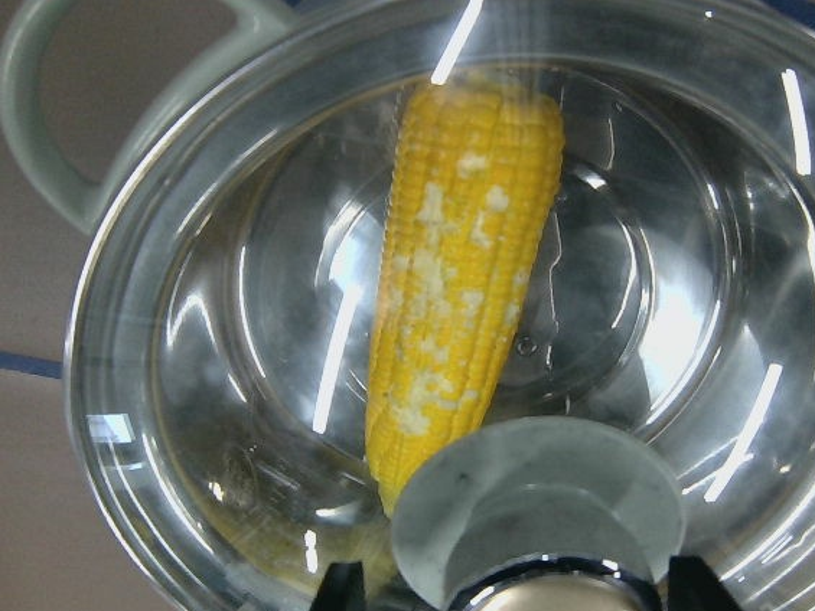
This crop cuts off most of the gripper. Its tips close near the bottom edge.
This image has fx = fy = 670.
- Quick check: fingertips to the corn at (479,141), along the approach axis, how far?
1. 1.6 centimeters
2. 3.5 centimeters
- 2
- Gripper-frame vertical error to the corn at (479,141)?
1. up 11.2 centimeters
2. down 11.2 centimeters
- 1
